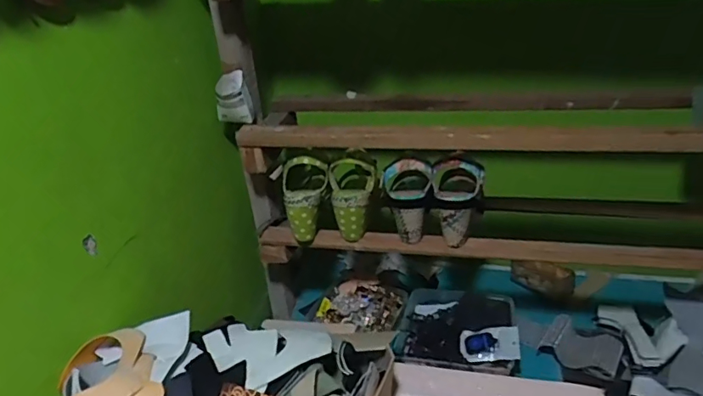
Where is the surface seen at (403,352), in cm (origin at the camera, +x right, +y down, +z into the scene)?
(9.2, 27.2, 91.0)

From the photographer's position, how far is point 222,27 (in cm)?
84.2

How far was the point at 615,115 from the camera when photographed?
0.865 meters

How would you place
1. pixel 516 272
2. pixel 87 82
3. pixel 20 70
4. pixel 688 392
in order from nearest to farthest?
pixel 20 70
pixel 87 82
pixel 688 392
pixel 516 272

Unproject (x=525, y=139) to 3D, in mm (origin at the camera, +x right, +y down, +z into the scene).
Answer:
(252, -84, 750)

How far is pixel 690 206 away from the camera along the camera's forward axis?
942 mm

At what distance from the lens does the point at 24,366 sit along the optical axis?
1.773 ft

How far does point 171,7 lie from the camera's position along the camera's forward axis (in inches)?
30.42

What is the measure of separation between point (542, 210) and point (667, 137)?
0.948 feet

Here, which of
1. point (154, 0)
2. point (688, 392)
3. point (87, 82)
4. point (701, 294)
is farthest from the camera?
point (701, 294)

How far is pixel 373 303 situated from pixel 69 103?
64.3 centimetres

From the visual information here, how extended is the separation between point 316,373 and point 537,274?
2.185ft

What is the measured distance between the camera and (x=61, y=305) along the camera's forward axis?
59.5cm

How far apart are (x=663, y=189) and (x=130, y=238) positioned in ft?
3.383

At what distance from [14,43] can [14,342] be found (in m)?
0.301

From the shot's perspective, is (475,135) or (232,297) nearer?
(475,135)

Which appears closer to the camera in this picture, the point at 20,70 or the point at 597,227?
the point at 20,70

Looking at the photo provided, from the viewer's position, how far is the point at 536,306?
3.686 ft

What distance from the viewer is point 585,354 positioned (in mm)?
928

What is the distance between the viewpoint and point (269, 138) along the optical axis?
83.8 cm

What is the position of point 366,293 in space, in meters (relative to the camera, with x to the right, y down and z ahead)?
(0.030, 0.194, 1.046)

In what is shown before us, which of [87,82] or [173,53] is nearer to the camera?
[87,82]

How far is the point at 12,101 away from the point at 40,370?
0.287m
